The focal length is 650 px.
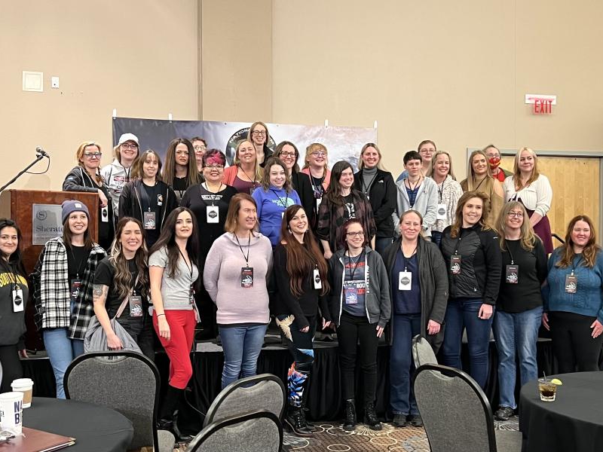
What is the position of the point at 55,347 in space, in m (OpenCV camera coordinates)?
(-1.48, 0.73, 3.87)

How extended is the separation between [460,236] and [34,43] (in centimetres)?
469

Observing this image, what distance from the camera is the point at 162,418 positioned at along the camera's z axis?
4106mm

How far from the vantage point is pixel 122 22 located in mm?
6831

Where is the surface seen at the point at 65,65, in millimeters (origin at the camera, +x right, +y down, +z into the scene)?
(-2438, -1661, 6651)

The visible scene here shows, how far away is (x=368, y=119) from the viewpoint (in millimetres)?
7527

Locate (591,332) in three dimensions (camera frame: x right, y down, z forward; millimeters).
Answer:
(2023, 745, 4581)

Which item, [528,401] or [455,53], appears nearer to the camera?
[528,401]

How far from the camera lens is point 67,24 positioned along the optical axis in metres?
6.66

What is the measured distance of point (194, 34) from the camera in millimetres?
7050

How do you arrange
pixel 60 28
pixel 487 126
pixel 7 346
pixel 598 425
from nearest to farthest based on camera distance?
pixel 598 425 < pixel 7 346 < pixel 60 28 < pixel 487 126

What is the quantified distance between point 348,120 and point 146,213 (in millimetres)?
3517

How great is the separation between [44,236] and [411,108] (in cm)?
472

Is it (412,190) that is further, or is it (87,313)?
(412,190)

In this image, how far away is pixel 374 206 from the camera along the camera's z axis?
203 inches

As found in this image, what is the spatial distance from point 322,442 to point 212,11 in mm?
4717

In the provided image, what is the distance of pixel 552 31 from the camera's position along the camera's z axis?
8.05 meters

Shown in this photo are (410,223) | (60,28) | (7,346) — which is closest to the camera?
(7,346)

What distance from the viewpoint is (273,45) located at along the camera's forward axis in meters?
7.27

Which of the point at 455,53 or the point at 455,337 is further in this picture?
the point at 455,53

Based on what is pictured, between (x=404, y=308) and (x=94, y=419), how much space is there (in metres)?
2.70

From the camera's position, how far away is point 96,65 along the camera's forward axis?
675cm

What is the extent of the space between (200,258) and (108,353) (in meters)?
1.71
